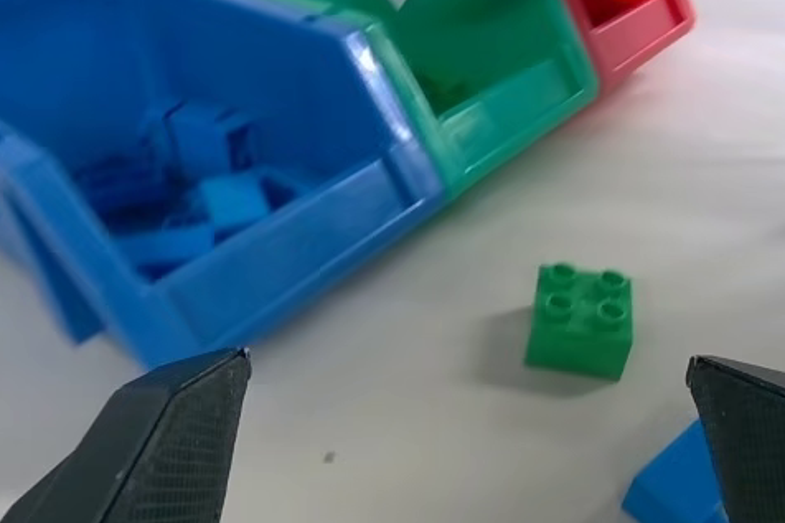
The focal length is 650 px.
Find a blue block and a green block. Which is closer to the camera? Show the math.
Blue block: at (676, 500), depth ≈ 16.7 cm
Green block: at (581, 315), depth ≈ 21.5 cm
Comparison: 16.7 < 21.5
Closer: blue block
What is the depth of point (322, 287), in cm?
20.9
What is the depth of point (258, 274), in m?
0.194
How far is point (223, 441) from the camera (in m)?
0.090
